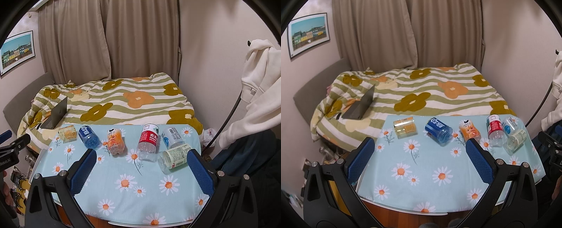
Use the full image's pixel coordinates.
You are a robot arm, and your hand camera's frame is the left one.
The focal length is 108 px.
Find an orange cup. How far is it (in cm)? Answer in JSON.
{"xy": [115, 141], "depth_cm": 34.7}
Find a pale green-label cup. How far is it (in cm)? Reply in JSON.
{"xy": [174, 157], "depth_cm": 29.2}
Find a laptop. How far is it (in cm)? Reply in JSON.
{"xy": [56, 114], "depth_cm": 74.2}
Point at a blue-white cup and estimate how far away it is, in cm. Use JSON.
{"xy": [172, 138], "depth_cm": 35.3}
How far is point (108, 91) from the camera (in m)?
1.142
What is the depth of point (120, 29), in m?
1.048
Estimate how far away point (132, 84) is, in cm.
119.8
